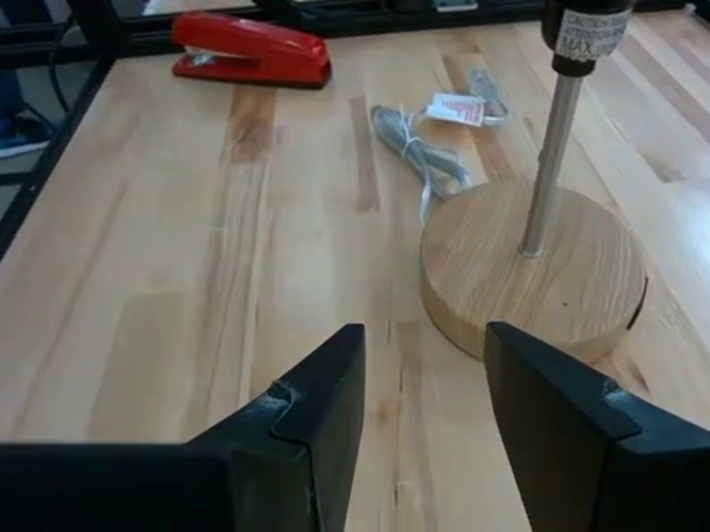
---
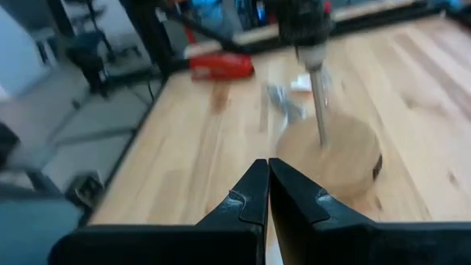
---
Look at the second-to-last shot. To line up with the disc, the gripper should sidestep right.
